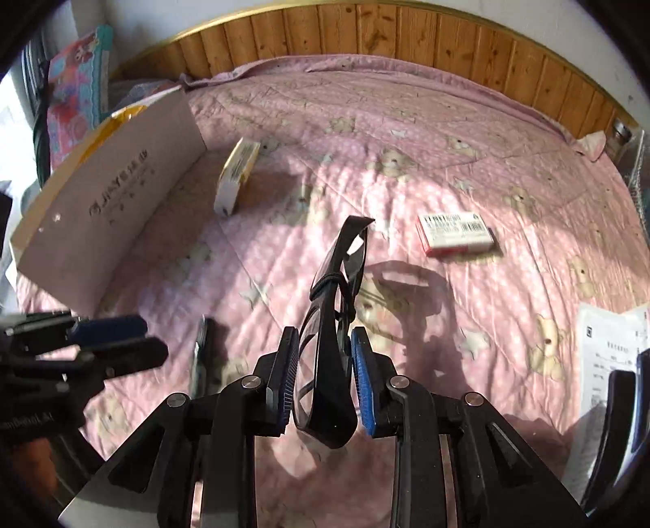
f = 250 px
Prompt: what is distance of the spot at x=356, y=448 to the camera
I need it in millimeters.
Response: 133mm, roughly.

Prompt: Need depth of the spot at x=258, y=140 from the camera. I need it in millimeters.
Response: I'd say 327mm.

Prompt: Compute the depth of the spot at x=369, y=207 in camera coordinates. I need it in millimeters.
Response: I'd say 240mm.

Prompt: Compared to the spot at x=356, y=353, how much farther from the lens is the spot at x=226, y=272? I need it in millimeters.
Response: By about 113mm.

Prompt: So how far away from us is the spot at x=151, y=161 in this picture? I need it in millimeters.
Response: It's about 239mm away.

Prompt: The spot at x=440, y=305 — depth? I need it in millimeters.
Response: The spot at x=440, y=305 sits about 181mm away.

